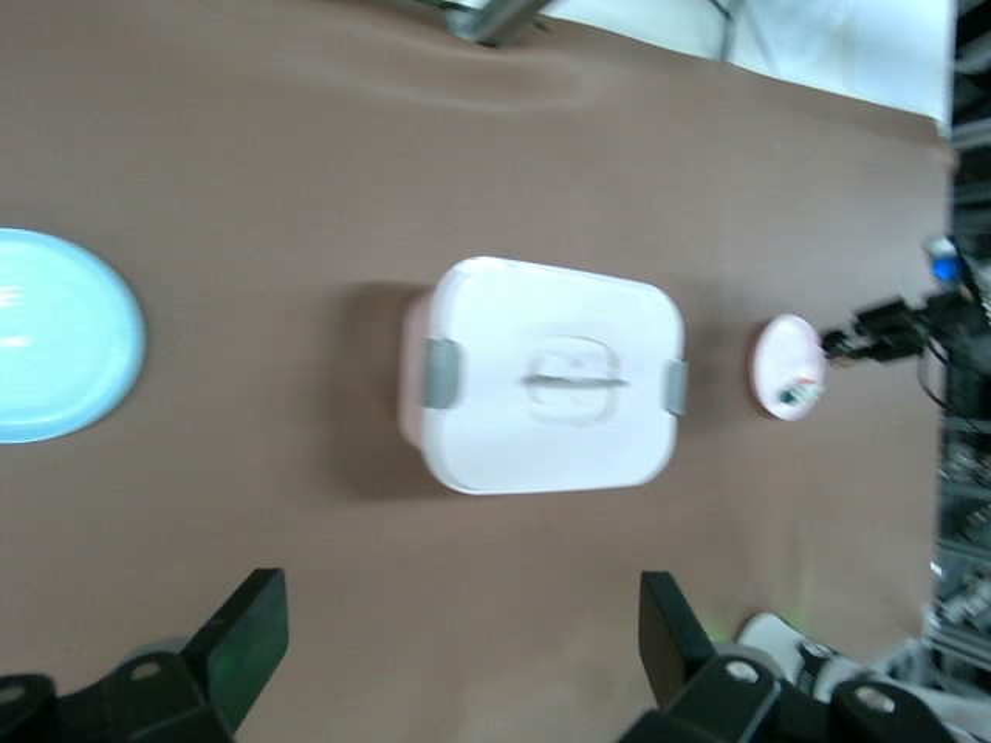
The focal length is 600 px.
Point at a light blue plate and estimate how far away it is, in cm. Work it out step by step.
Pixel: (70, 316)
Edge pixels: (72, 245), (72, 431)
Size in the image = 431 − 245 = 186 px
Physical size ≈ 16.9 cm
Distance = focal length × physical size / size in the image = 600 × 16.9 / 186 = 54.5 cm
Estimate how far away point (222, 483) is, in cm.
62.5
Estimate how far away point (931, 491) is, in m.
1.401
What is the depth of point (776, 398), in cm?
106.2
